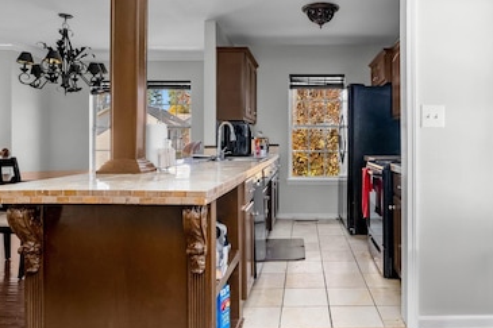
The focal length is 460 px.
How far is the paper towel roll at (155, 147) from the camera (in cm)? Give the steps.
Opposite edges: (159, 123), (156, 167)
Actual span ≈ 25.8 cm
Span in the image = sqrt((159 - 156)^2 + (167 - 123)^2) = 44 px
Depth = focal length * actual span / span in the image = 460 * 25.8 / 44 = 269.7 cm
